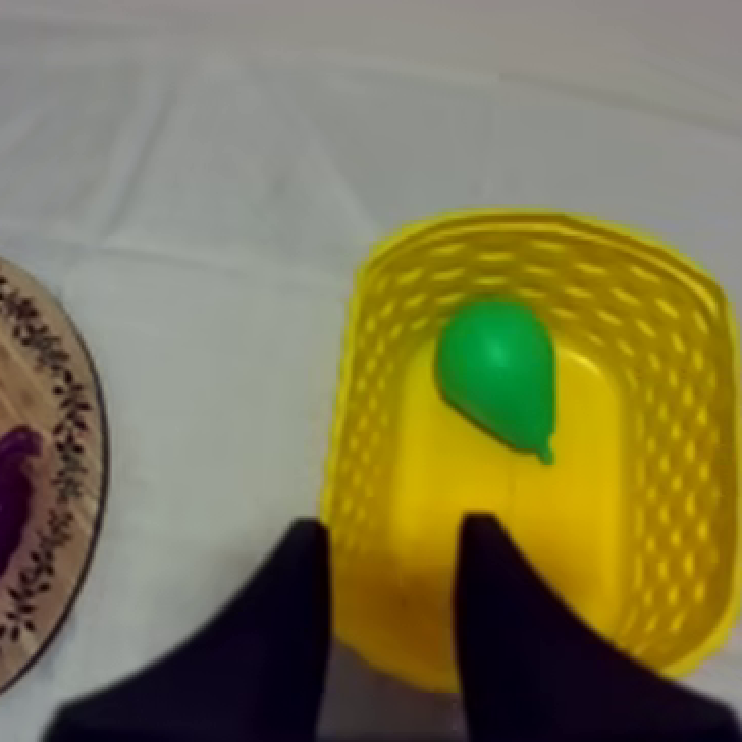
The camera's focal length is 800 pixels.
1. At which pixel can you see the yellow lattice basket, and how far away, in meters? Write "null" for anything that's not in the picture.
x=687, y=445, 0.371 m
